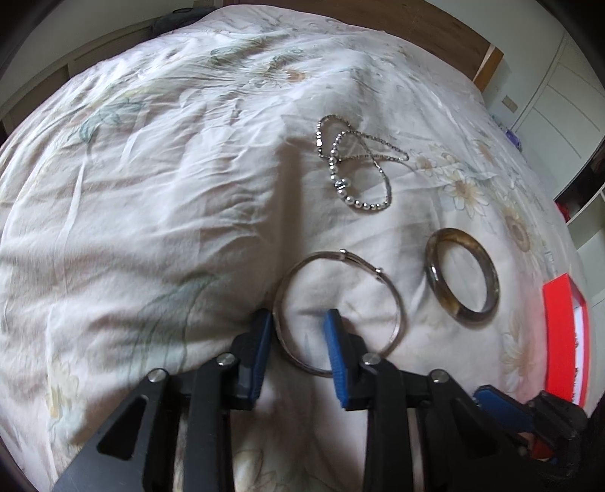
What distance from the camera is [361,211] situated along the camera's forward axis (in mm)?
140

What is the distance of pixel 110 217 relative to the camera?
0.094 meters

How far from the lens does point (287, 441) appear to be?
0.265 ft

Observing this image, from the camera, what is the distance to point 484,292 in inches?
5.29

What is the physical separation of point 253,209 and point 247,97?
0.151 m

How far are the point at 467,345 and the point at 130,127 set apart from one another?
0.972 feet

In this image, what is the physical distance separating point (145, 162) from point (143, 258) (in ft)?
0.253

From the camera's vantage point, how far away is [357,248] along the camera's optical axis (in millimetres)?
129

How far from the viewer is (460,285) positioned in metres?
0.134

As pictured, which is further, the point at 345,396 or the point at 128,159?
the point at 128,159

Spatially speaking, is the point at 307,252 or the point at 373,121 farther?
the point at 373,121

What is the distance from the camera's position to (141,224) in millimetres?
90

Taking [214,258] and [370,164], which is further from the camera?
[370,164]

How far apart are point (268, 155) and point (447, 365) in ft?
0.530

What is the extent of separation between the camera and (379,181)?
157 millimetres

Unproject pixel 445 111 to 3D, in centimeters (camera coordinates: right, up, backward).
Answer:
(30.0, 29.5, -33.9)

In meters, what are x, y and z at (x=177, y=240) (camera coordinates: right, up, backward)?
(-0.052, 0.006, -0.089)

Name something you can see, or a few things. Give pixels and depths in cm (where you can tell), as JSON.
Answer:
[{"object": "thin silver bangle", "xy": [324, 256]}, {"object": "flowered bed cover", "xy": [151, 189], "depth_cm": 10.5}, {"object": "red box", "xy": [563, 333]}, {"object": "brown stone bangle", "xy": [474, 315]}]
